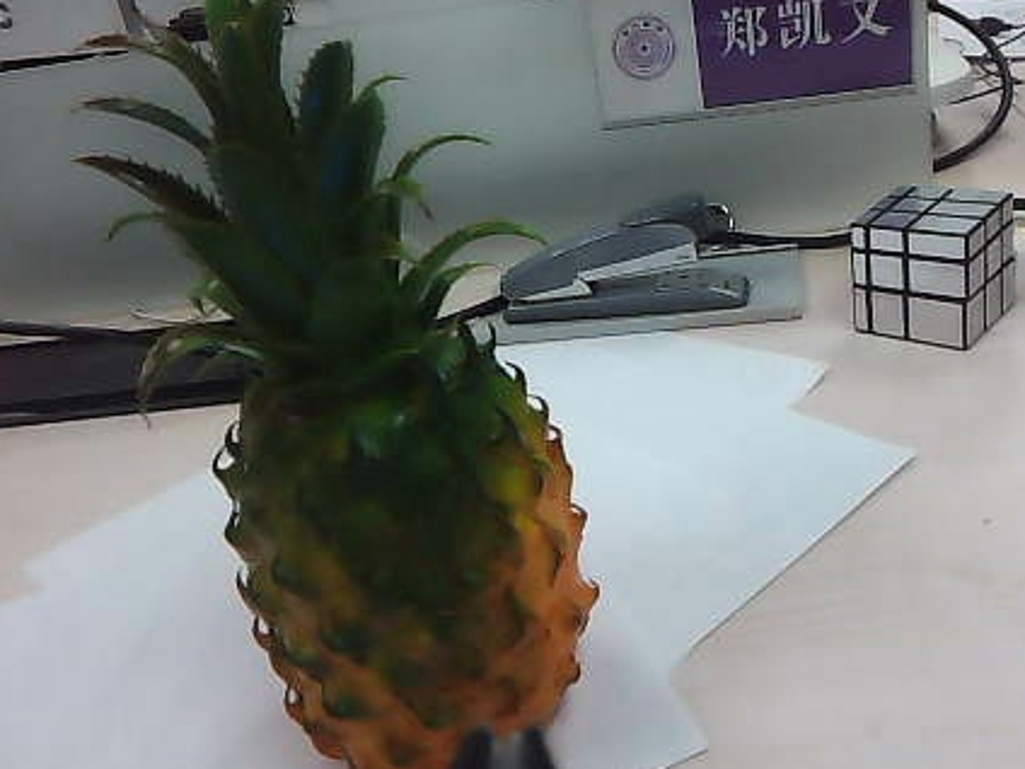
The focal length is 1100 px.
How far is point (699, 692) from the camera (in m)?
0.336
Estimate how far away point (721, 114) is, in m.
0.639
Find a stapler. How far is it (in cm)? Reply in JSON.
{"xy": [629, 262], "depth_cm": 58.8}
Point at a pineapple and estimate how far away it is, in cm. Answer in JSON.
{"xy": [402, 513], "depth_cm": 27.3}
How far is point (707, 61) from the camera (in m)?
0.625
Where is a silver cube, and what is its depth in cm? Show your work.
Location: (931, 262)
Edges: (852, 262), (1016, 273)
Apparent size = √((1016 - 852)² + (273 - 262)²) = 164 px
Physical size ≈ 7.8 cm
Distance from the camera = focal length · physical size / apparent size = 1100 · 7.8 / 164 = 52.3 cm
